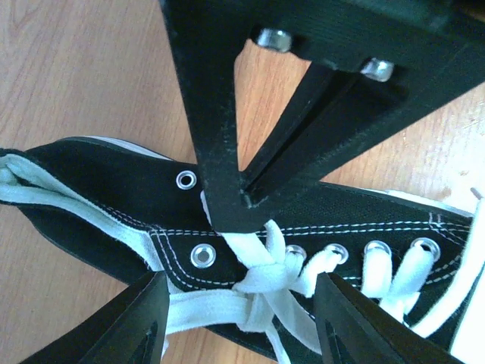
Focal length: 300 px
Question: If the end effector travels 0.09 metres straight along where it's pointed, does it stop short of the shoe at x=118, y=205? (yes/no)
Answer: No.

Question: Which way should you move, and how far in each direction, so you point directly at the shoe at x=118, y=205?
Answer: Roughly 0.055 metres left and 0.007 metres up.

Question: Where is the metal eyelet at x=202, y=255 left-right relative to the gripper fingers, and how far?
Answer: 0.015 metres left.

